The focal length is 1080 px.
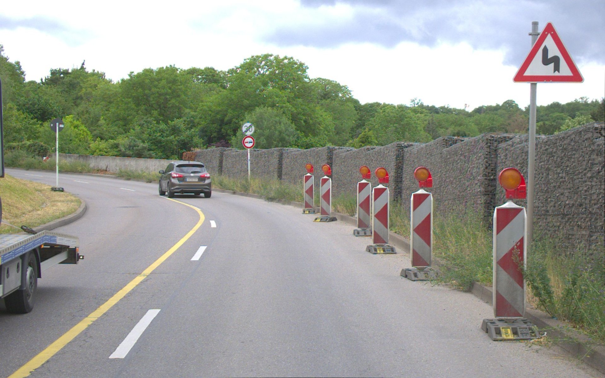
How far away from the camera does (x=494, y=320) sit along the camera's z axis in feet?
36.7

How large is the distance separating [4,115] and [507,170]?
9.26m

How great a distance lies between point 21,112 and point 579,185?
668 cm

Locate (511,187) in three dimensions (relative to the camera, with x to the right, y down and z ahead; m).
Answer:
(3.47, 0.05, 17.77)

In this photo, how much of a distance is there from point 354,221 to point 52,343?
65.8 feet

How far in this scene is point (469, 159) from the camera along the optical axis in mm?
20357

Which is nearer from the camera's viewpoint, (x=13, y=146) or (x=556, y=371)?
(x=556, y=371)

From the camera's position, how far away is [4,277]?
376 inches

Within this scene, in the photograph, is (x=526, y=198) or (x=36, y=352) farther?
(x=526, y=198)

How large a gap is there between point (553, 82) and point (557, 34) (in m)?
0.58

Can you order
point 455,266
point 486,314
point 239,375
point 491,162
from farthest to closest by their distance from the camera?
point 491,162 > point 455,266 > point 486,314 > point 239,375

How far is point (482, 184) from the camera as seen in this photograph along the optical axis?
62.3ft

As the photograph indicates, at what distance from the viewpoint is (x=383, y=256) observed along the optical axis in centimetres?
1905

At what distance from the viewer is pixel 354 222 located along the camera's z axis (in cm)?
2890

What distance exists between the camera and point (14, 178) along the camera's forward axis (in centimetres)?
1202

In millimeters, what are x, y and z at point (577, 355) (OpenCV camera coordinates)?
(2285, 1398, 8902)

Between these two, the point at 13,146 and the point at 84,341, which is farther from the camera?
the point at 13,146

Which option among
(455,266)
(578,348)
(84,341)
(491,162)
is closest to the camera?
(578,348)

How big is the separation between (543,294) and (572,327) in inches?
86.7

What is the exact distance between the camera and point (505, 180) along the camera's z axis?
18095 mm

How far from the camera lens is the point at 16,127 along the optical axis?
476 inches

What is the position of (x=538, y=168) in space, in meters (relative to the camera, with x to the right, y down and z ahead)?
(3.36, -0.24, 15.22)

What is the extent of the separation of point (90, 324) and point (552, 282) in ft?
16.7
